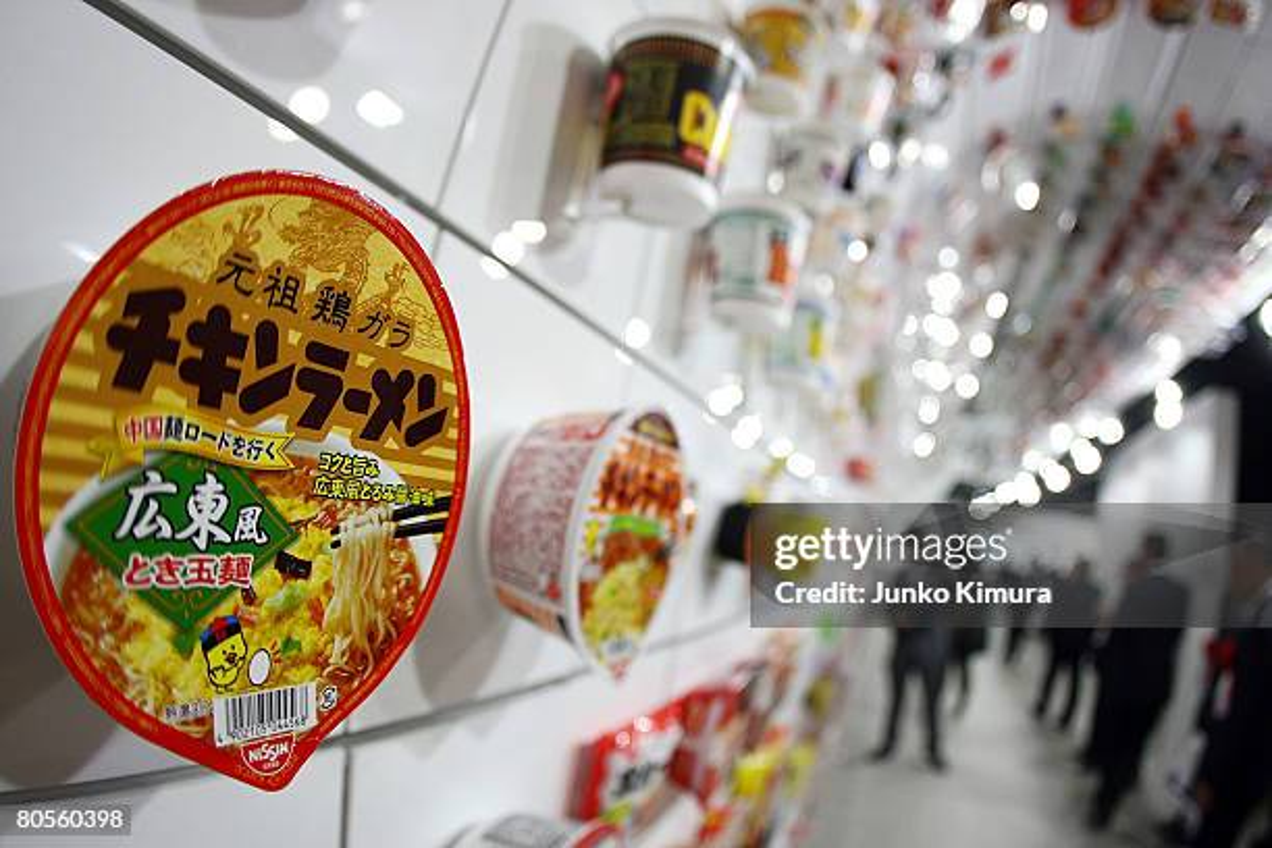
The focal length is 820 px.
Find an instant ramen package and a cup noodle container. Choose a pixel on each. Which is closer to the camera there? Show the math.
Instant ramen package: at (244, 468), depth ≈ 22.8 cm
Cup noodle container: at (587, 528), depth ≈ 34.8 cm
Depths: 22.8 < 34.8
Closer: instant ramen package
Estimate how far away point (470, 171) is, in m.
0.365
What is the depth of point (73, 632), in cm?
20.3
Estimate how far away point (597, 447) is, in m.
0.354
